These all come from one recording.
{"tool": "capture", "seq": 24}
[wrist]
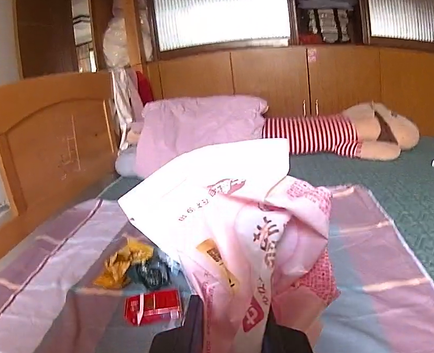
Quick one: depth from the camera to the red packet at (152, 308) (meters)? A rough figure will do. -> 0.5 metres.
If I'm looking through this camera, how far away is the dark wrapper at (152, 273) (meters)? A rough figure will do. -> 0.6 metres.
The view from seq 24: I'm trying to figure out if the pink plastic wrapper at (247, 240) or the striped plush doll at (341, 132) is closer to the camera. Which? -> The pink plastic wrapper.
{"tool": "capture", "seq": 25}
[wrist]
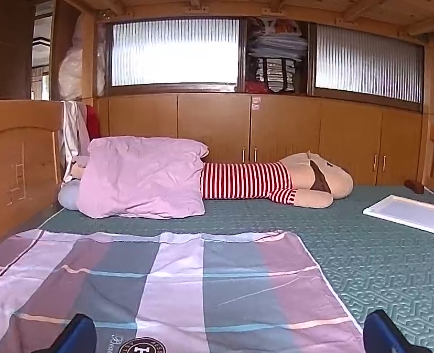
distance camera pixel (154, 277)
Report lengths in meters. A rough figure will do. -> 0.7 metres.
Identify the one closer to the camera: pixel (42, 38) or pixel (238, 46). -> Pixel (238, 46).
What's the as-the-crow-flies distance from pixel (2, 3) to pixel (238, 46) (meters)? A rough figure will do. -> 2.2 metres.
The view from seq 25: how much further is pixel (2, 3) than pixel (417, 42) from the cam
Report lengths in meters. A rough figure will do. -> 0.5 metres.
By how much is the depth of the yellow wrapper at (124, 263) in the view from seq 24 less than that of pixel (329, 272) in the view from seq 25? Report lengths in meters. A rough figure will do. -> 0.2 metres.
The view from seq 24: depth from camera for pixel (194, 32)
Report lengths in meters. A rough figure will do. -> 1.7 metres.
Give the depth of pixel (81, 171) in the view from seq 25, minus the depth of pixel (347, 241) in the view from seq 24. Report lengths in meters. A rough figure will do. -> 0.7 metres.
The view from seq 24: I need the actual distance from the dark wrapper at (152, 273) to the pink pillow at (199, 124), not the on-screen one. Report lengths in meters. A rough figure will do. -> 0.8 metres.
